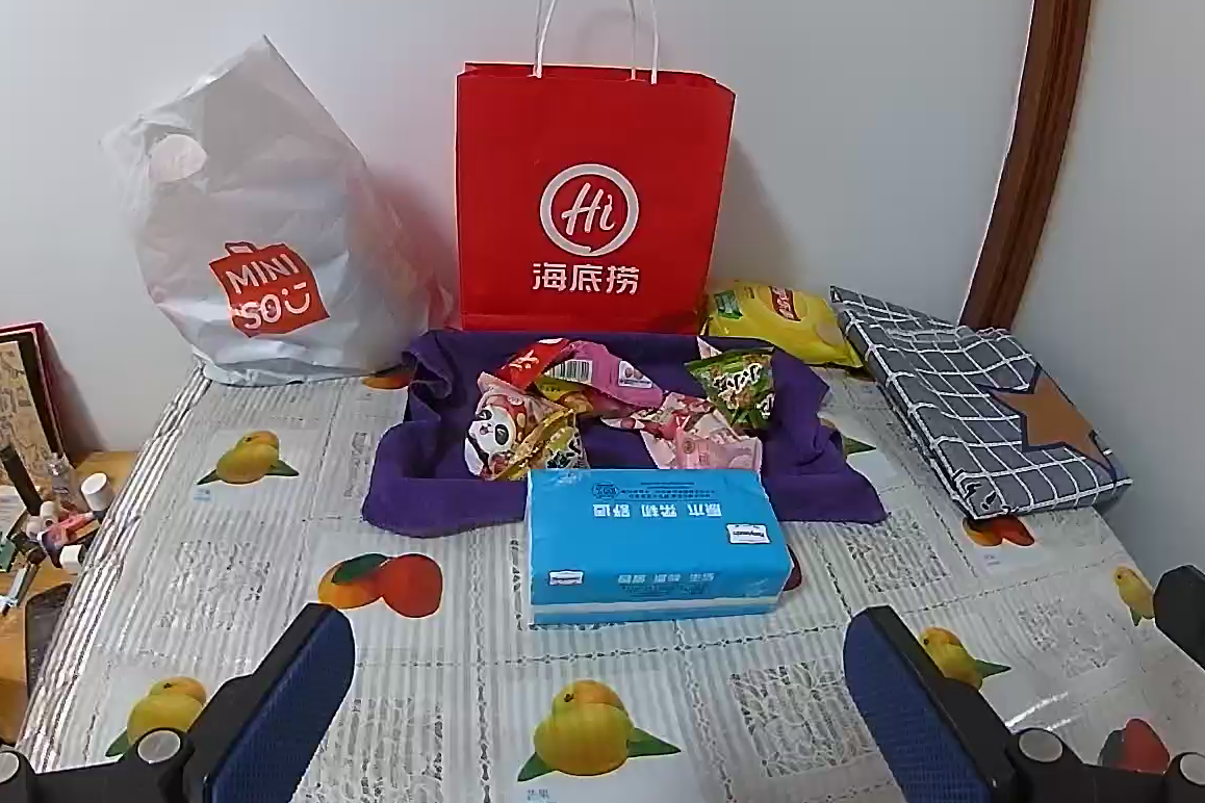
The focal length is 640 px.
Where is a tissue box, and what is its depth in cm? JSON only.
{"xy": [623, 545], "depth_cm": 36.2}
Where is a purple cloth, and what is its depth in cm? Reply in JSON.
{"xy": [421, 489], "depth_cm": 41.7}
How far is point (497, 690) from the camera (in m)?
0.342
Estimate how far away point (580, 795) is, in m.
0.292
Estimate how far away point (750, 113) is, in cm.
61.0
